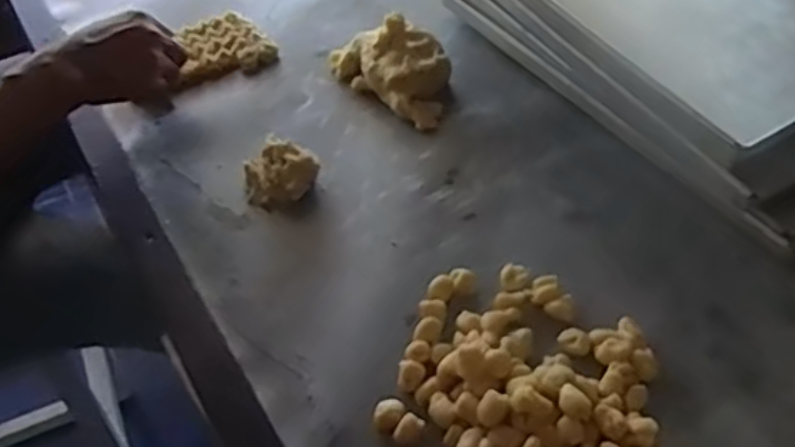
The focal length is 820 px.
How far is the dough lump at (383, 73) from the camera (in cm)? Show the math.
Endpoints: (332, 51), (443, 119)
Physical size: about 13.6 cm
Size in pixels = sqrt((443 - 332)^2 + (119 - 51)^2) = 130 px
Distance from the camera = focal length * physical size / size in pixels = 820 * 13.6 / 130 = 85.8 cm
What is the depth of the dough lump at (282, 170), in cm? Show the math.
Endpoints: (243, 173), (320, 173)
Physical size: about 7.3 cm
Size in pixels = 320 - 243 = 77 px
Distance from the camera = focal length * physical size / size in pixels = 820 * 7.3 / 77 = 77.7 cm
